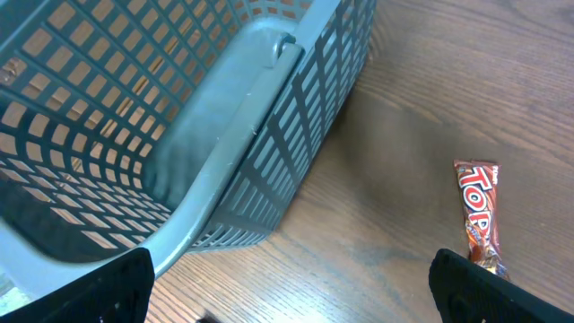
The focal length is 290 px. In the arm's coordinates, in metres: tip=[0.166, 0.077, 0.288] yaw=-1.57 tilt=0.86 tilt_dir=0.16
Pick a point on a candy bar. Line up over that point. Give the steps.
Candy bar: at (478, 215)
Where the gripper would land: (330, 278)
Offset right in the picture ≈ 0.175 m
Offset up in the picture ≈ 0.067 m
Picture right, in the arm's axes = (cos(yaw), sin(yaw)) = (cos(-1.57), sin(-1.57)) = (0.001, -1.000)
Picture up, in the arm's axes = (-sin(yaw), cos(yaw)) = (1.000, 0.001)
Move = offset right × picture right + offset up × picture up = 0.175 × (0.001, -1.000) + 0.067 × (1.000, 0.001) = (0.067, -0.175) m
Target = tip + move = (0.166, 0.077) + (0.067, -0.175) = (0.233, -0.098) m
Length of the move = √(0.067² + (-0.175)²) = 0.187 m
Already lined up (within 0.02 m)? 0.187 ≥ 0.02, so no
